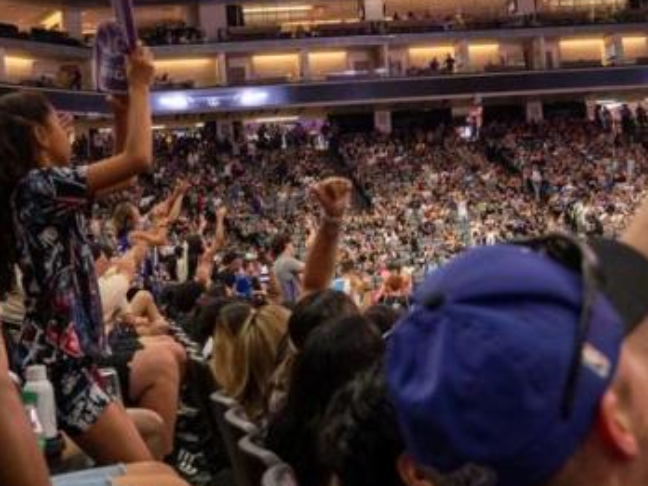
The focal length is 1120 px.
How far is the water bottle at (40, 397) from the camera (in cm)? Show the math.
Edges: (30, 365), (52, 439)
Actual span ≈ 22.9 cm
Apparent span = √((52 - 30)² + (439 - 365)²) = 77 px
Distance from the camera = focal length · actual span / apparent span = 1120 · 22.9 / 77 = 333.1 cm
